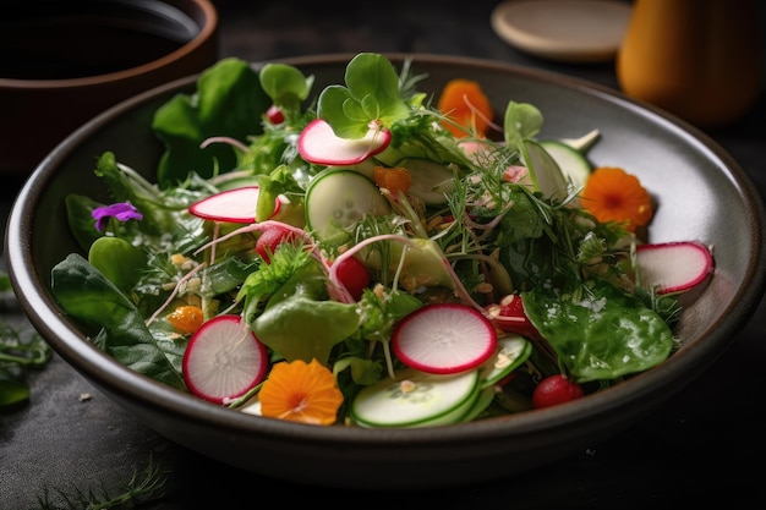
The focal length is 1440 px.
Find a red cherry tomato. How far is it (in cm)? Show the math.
Pixel: (556, 391)
Edge pixels: (532, 396), (580, 385)
Size in pixels = sqrt((580 - 532)**2 + (396 - 385)**2) = 49 px
Real size ~ 1.7 cm
Distance from the camera = focal length * real size / size in pixels = 1440 * 1.7 / 49 = 50.0 cm
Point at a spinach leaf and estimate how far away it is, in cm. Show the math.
Pixel: (113, 319)
Edge pixels: (58, 264), (181, 388)
Size in pixels = sqrt((181 - 58)**2 + (388 - 264)**2) = 175 px
Real size ~ 6.3 cm
Distance from the camera = focal length * real size / size in pixels = 1440 * 6.3 / 175 = 51.8 cm
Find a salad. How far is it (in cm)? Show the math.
Pixel: (370, 253)
Edge pixels: (71, 229), (707, 278)
Size in pixels = sqrt((707 - 71)**2 + (278 - 229)**2) = 638 px
Real size ~ 23.6 cm
Distance from the camera = focal length * real size / size in pixels = 1440 * 23.6 / 638 = 53.3 cm
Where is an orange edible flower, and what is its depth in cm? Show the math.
Pixel: (301, 393)
Edge pixels: (261, 388), (342, 399)
Size in pixels = sqrt((342 - 261)**2 + (399 - 388)**2) = 82 px
Real size ~ 2.7 cm
Distance from the camera = focal length * real size / size in pixels = 1440 * 2.7 / 82 = 47.4 cm
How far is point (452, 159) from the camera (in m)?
0.552
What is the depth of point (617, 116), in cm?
65.0
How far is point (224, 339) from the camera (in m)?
0.515
